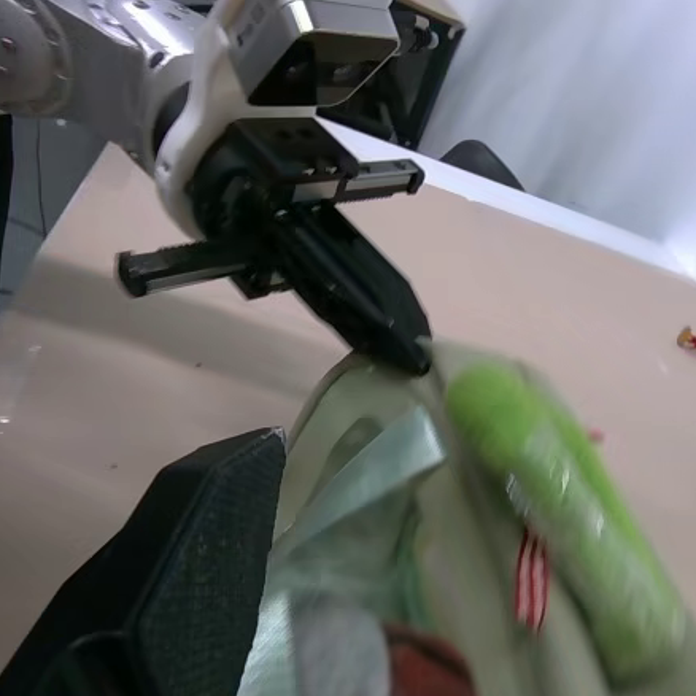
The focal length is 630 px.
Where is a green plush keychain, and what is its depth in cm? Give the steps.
Location: (528, 439)
Endpoints: (538, 533), (614, 486)
Size in the image = sqrt((614 - 538)^2 + (533 - 486)^2) = 89 px
Physical size: about 2.3 cm
Depth = focal length * physical size / size in the image = 630 * 2.3 / 89 = 16.3 cm
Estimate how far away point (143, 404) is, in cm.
32.2
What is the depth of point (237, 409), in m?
0.35
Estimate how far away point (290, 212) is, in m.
0.22
